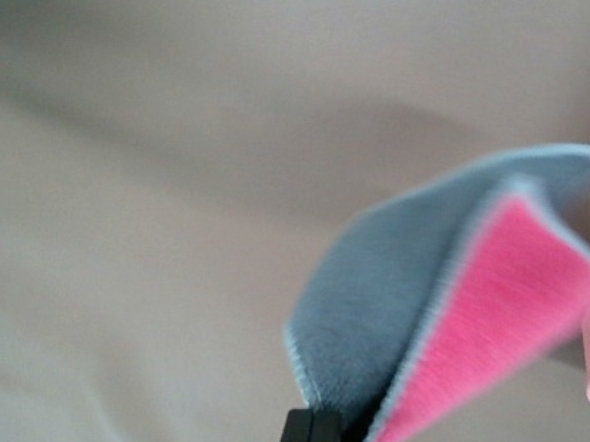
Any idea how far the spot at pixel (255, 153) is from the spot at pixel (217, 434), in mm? Somewhere around 333 mm.
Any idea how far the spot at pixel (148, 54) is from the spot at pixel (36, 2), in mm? Somewhere around 116 mm.
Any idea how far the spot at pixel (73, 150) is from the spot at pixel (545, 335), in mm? Somewhere around 506 mm.
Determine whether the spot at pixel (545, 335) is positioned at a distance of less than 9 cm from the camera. no
